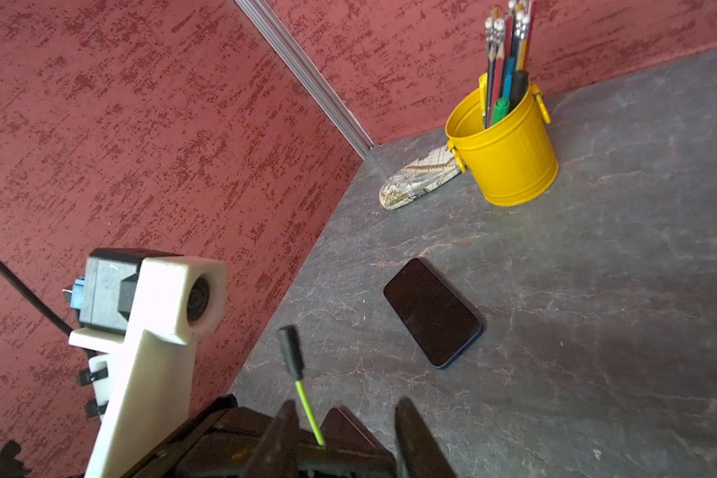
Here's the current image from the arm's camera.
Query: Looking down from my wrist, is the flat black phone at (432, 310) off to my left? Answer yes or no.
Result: no
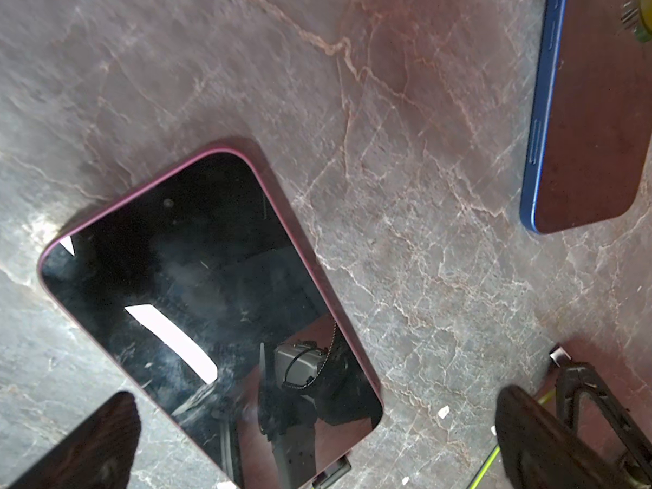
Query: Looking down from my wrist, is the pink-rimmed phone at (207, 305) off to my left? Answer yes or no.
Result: yes
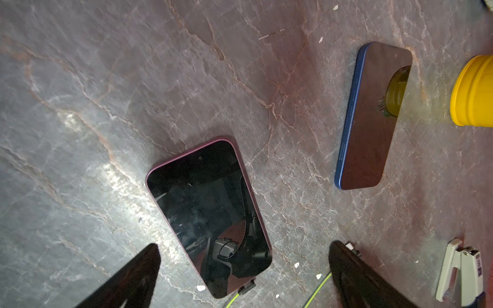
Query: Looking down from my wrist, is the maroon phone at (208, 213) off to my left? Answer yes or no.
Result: yes
